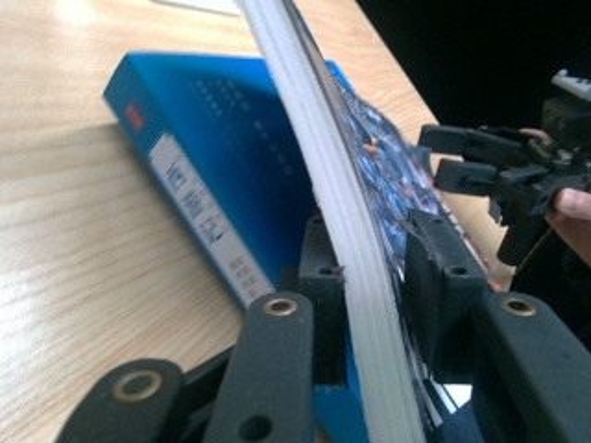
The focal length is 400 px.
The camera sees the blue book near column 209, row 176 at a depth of 0.164 m.
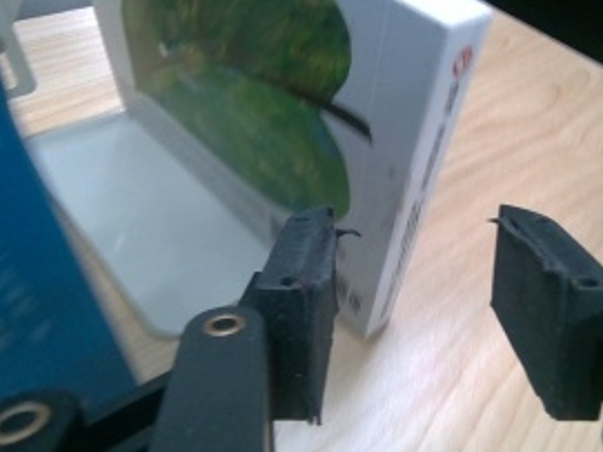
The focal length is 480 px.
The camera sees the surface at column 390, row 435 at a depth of 0.165 m.
